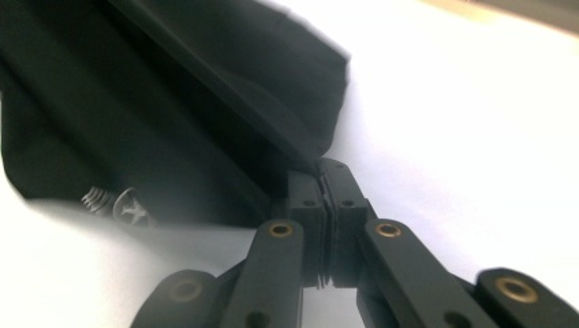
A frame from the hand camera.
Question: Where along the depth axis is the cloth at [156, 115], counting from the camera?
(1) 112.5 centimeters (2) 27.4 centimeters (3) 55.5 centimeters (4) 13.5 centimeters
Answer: 4

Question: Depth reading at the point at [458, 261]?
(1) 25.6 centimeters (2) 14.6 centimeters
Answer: 2

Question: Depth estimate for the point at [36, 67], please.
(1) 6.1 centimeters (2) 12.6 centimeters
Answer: 2

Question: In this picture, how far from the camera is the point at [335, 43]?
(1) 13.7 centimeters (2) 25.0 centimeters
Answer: 2

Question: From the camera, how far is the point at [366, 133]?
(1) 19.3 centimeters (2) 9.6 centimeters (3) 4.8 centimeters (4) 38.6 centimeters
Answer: 1

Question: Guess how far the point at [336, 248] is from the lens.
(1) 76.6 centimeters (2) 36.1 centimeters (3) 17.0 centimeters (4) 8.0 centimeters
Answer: 4

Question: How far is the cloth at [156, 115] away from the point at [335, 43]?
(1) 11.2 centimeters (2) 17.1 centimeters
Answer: 2

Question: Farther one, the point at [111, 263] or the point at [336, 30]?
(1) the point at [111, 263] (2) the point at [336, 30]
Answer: 2

